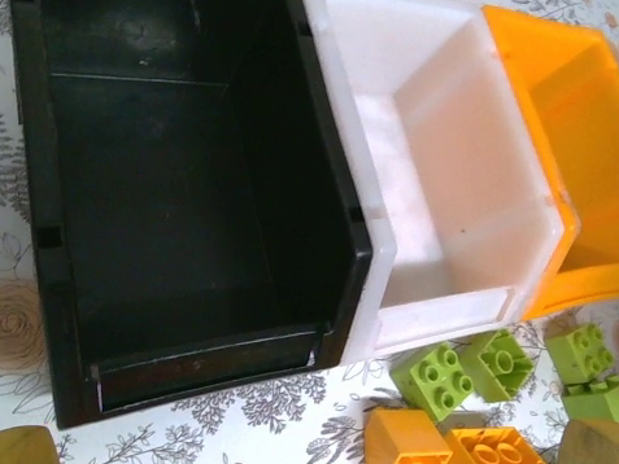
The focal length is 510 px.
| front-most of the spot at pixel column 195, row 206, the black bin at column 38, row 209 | The black bin at column 38, row 209. |
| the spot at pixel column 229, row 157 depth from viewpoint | 0.277 meters. |
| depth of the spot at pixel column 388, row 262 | 0.209 meters. |
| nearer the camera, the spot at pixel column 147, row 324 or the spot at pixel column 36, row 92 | The spot at pixel column 36, row 92. |
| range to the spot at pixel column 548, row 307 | 0.299 meters. |
